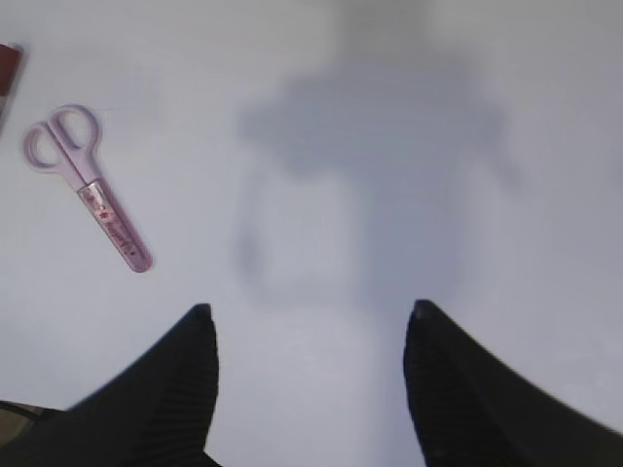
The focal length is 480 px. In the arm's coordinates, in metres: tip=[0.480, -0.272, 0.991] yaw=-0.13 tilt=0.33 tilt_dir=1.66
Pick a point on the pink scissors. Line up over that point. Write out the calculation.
Pink scissors: at (74, 165)
Where the gripper would land: (324, 221)
Error right in the picture ≈ -0.168 m
Error up in the picture ≈ 0.038 m
Picture right, in the arm's axes = (cos(yaw), sin(yaw)) = (cos(-0.13), sin(-0.13)) = (0.992, -0.130)
Picture up, in the arm's axes = (-sin(yaw), cos(yaw)) = (0.130, 0.992)
Move = error right × picture right + error up × picture up = -0.168 × (0.992, -0.130) + 0.038 × (0.130, 0.992) = (-0.162, 0.060) m
Target = tip + move = (0.480, -0.272) + (-0.162, 0.060) = (0.318, -0.212) m
Length of the move = √((-0.162)² + 0.060²) = 0.173 m
Lined up before moving (within 0.02 m)? 0.173 ≥ 0.02, so no
